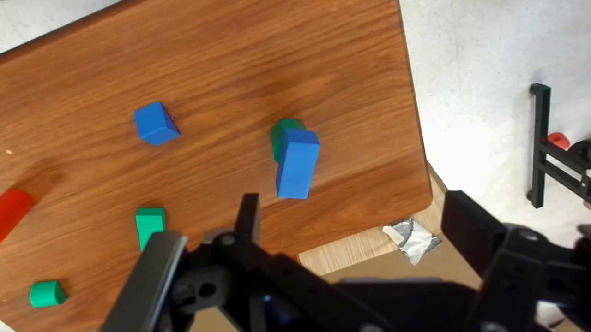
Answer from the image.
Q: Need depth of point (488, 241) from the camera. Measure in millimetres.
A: 127 millimetres.
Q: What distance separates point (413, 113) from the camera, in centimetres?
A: 36.8 centimetres.
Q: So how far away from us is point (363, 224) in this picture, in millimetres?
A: 440 millimetres.
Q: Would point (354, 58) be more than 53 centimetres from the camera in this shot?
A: No.
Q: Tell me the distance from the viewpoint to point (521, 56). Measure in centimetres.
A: 113.8 centimetres.
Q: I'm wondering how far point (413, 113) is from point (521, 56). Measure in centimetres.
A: 104.3 centimetres.
